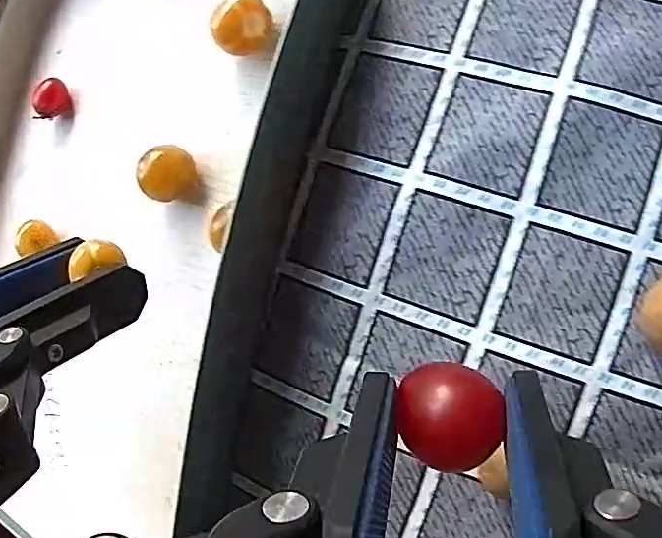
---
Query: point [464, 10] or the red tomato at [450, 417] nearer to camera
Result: The red tomato at [450, 417].
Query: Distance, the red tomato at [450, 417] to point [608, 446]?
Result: Roughly 91 mm.
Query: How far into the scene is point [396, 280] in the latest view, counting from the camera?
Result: Roughly 208 mm.
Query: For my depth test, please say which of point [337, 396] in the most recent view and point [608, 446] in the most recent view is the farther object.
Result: Point [337, 396] in the most recent view.
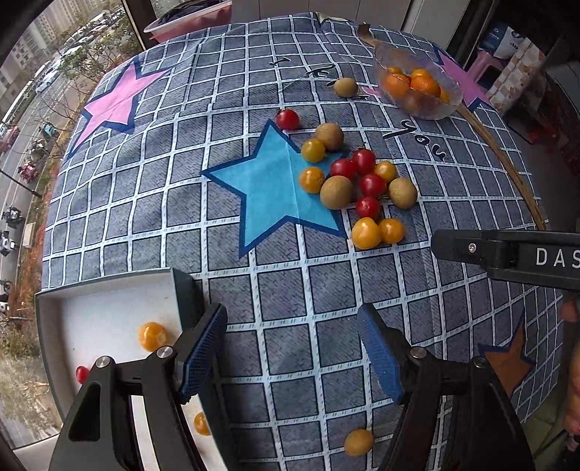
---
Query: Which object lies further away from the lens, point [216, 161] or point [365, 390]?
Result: Point [216, 161].
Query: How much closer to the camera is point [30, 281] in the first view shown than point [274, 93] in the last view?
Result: 49 mm.
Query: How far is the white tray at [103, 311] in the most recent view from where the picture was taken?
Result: Roughly 159 mm.
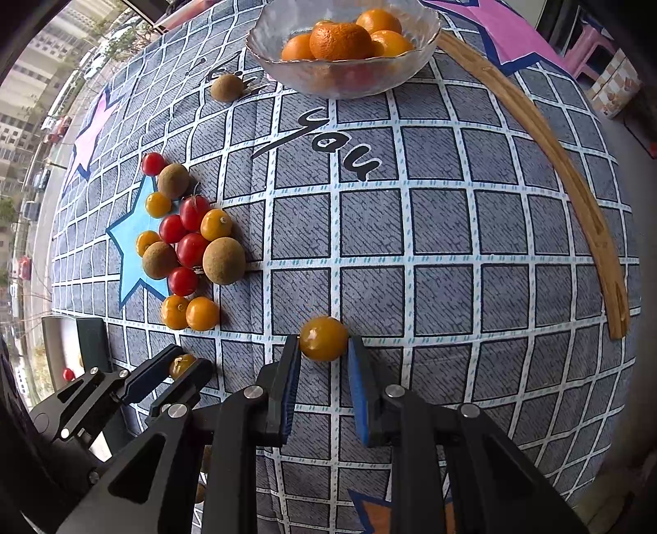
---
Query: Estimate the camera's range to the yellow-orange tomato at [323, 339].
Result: Roughly 117 mm.
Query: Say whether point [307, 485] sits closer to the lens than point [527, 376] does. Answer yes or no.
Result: No.
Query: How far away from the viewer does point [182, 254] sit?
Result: Roughly 143 mm.
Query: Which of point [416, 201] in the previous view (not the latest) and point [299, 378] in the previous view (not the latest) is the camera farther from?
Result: Point [416, 201] in the previous view (not the latest).
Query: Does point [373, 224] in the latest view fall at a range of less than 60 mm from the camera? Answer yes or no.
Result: No.
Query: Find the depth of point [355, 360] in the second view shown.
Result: Roughly 157 mm.
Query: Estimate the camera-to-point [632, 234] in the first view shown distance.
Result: Roughly 173 mm.
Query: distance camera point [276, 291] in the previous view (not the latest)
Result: Roughly 173 mm.
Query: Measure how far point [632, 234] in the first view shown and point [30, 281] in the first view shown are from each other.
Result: Roughly 195 mm.
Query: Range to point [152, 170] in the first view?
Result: Roughly 233 mm.
